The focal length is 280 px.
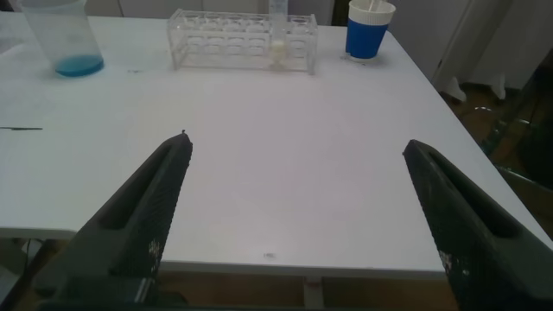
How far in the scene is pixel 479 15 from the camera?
4.599 feet

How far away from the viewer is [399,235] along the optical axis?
259 millimetres

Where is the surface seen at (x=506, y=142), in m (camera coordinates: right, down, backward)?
(1.236, -0.087, -1.475)

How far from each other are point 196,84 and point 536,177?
1.551 meters

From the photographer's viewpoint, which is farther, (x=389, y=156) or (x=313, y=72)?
(x=313, y=72)

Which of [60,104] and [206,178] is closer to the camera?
[206,178]

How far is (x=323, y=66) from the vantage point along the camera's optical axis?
497 mm

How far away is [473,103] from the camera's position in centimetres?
169.8

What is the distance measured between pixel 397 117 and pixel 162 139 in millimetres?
315

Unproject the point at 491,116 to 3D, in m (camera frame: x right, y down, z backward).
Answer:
(1.254, -0.244, -1.605)

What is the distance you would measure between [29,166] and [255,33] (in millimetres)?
355

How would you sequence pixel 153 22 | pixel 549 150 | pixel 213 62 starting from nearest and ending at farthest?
pixel 213 62 → pixel 153 22 → pixel 549 150

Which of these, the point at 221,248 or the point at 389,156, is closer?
the point at 221,248

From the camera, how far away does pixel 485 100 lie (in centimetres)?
172.4

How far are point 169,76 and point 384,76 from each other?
36.0 cm

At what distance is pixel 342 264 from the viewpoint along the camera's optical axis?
0.237 metres

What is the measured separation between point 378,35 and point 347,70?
7.9cm

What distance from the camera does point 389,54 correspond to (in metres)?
0.542

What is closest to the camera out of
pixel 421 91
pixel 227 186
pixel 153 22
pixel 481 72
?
pixel 227 186

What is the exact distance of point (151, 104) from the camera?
396mm

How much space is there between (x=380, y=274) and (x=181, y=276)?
0.581ft

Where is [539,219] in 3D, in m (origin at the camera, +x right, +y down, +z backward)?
(1.057, 0.245, -1.106)

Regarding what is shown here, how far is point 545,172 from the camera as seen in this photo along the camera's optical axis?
1224mm
